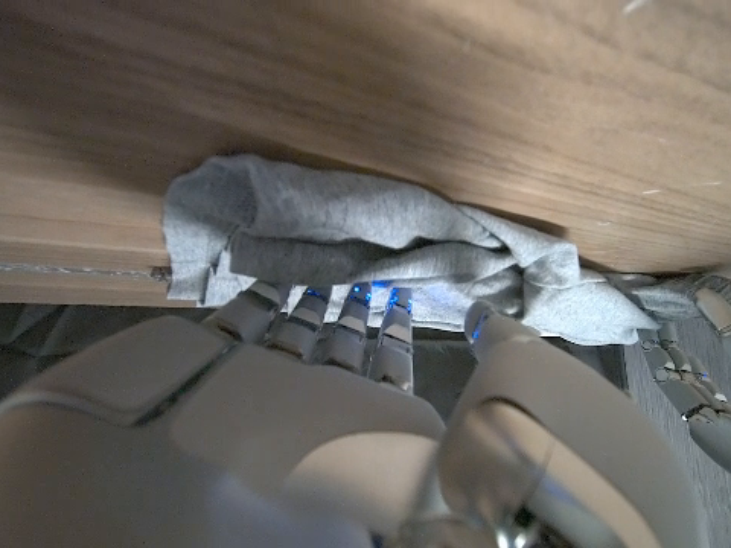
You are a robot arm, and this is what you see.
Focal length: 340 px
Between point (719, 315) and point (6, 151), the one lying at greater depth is point (719, 315).
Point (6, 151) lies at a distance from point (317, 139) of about 0.087 m.
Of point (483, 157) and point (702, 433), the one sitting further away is point (702, 433).
